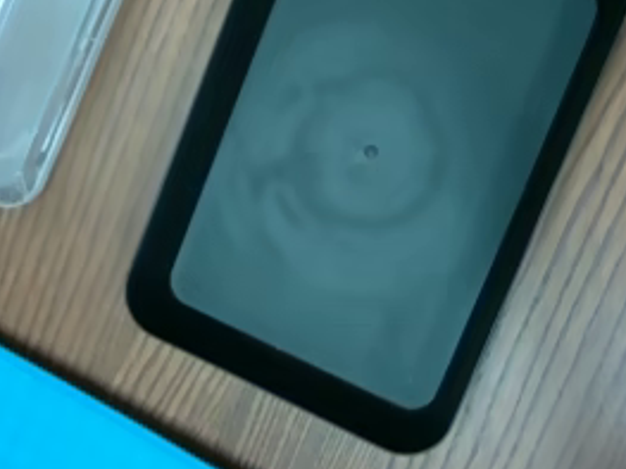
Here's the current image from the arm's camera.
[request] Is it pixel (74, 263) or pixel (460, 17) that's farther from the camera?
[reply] pixel (74, 263)
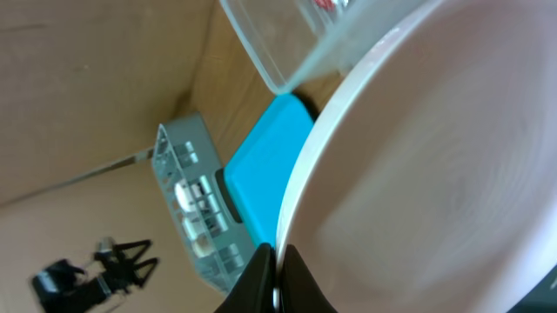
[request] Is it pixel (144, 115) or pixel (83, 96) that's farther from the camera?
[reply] pixel (144, 115)
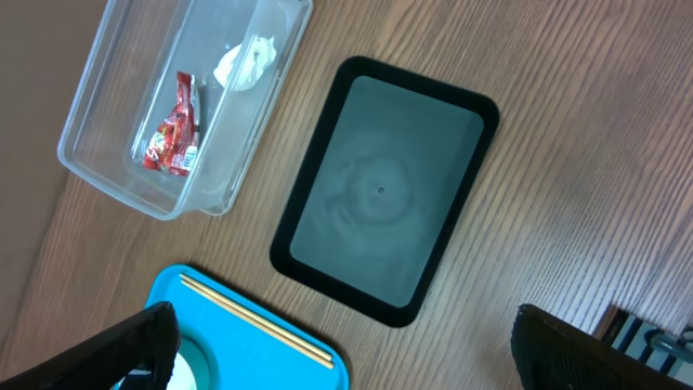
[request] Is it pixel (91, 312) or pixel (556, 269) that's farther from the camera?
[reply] pixel (91, 312)
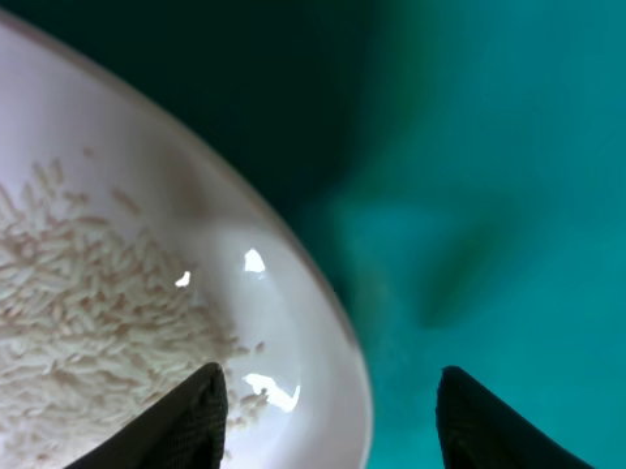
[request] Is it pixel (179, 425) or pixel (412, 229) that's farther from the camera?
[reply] pixel (412, 229)
